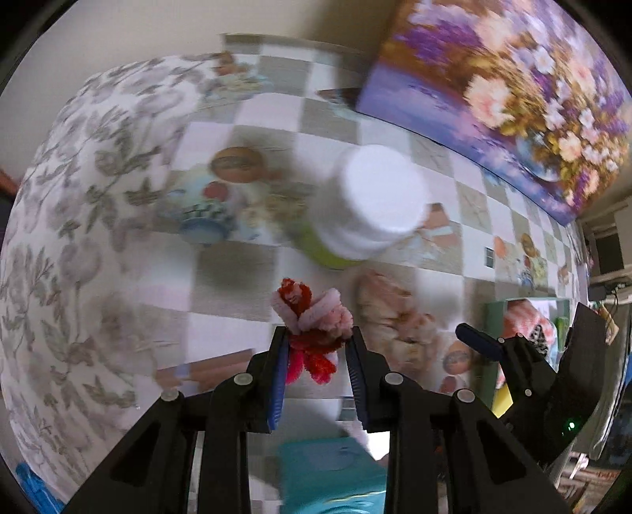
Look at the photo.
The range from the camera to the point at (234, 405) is 62 millimeters.
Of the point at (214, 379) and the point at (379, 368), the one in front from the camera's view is the point at (379, 368).
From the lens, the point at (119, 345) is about 150 millimeters away.
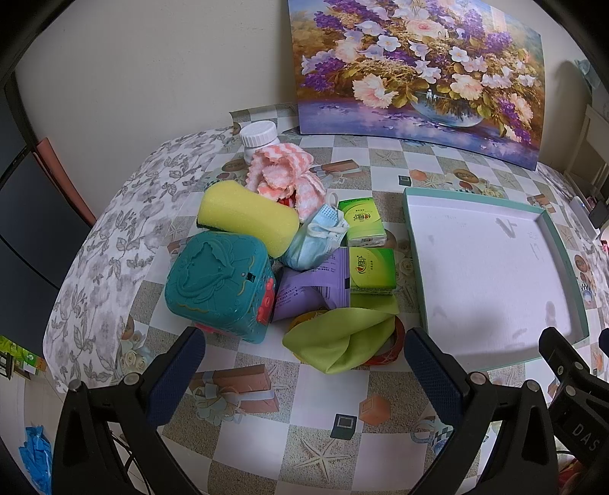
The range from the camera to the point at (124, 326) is 248 millimeters.
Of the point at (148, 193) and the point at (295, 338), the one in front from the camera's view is the point at (295, 338).
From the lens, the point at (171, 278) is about 173 millimeters away.
